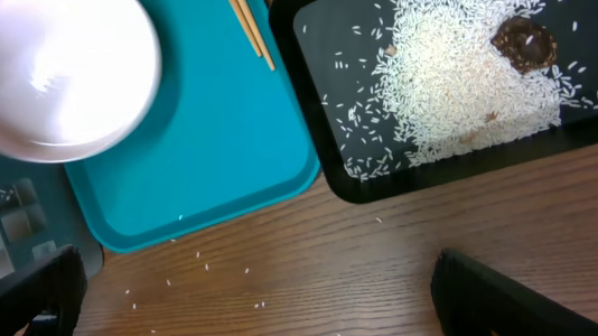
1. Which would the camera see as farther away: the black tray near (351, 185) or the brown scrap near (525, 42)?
the black tray
